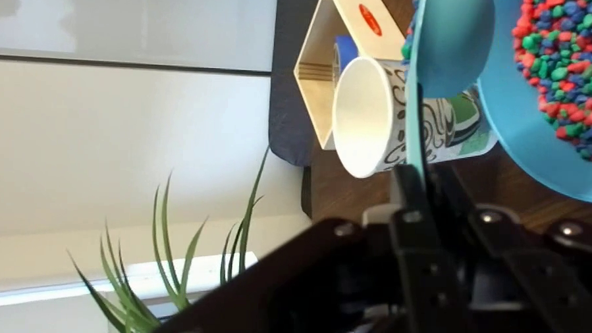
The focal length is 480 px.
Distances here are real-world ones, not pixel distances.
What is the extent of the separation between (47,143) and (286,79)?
78.9 cm

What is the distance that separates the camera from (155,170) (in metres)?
1.764

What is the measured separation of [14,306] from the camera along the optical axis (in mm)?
1411

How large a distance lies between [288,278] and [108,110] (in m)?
1.673

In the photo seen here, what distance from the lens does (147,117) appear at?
170.0cm

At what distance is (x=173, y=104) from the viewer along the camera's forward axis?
5.643 ft

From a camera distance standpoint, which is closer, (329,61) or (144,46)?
(329,61)

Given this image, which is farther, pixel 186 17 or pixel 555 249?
pixel 186 17

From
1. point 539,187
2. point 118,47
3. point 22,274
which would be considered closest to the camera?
point 539,187

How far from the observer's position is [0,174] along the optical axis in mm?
1571

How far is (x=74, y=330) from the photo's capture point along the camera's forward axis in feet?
4.848

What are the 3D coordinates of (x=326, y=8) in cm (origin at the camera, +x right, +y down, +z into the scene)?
(3.5, -18.0, 54.1)

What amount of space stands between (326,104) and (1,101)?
1314 mm

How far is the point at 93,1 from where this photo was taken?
1.532m

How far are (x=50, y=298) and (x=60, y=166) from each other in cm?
42.3

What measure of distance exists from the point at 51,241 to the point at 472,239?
174.3 cm

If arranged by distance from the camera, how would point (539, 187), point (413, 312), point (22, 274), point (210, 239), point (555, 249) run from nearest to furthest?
point (413, 312)
point (555, 249)
point (539, 187)
point (22, 274)
point (210, 239)

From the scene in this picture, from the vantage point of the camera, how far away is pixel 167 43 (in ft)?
5.444

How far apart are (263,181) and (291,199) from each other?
152mm

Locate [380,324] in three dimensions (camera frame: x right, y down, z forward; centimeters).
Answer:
(1.6, 3.0, 9.3)

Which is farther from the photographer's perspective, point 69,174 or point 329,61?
point 69,174

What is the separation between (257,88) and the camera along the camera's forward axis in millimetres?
1821

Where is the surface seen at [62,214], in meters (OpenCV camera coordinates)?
(-0.770, 0.159, 1.683)
